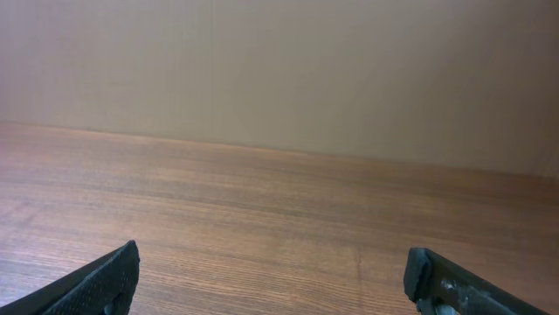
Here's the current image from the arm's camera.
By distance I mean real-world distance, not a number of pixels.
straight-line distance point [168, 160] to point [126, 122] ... 19.6 centimetres
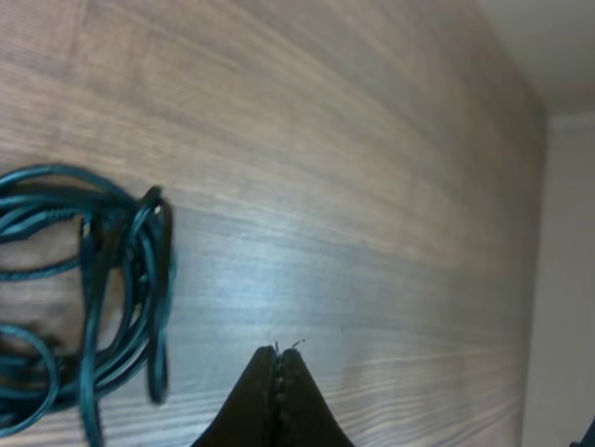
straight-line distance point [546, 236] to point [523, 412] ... 36.5 centimetres
